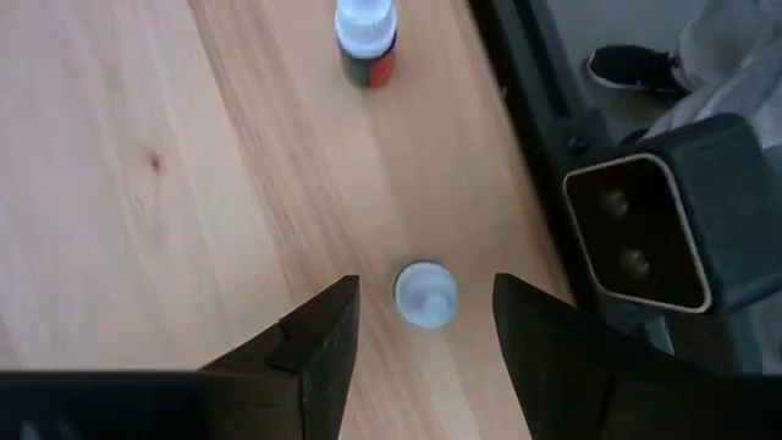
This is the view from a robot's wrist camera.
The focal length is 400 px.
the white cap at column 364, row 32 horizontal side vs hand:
left
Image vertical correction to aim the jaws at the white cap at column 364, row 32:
up
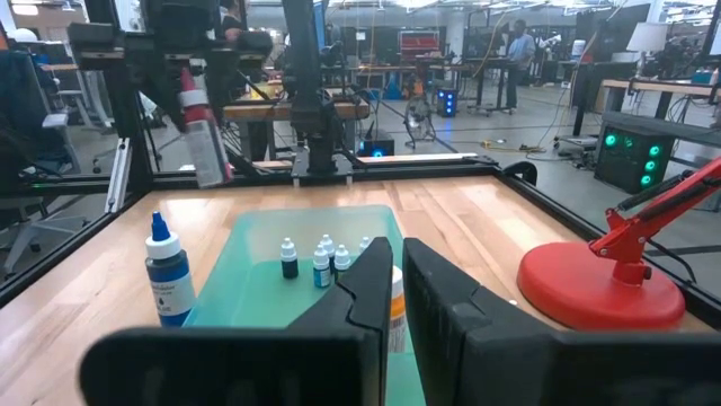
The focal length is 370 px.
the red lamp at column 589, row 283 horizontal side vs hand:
right
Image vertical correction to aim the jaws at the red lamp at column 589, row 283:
down
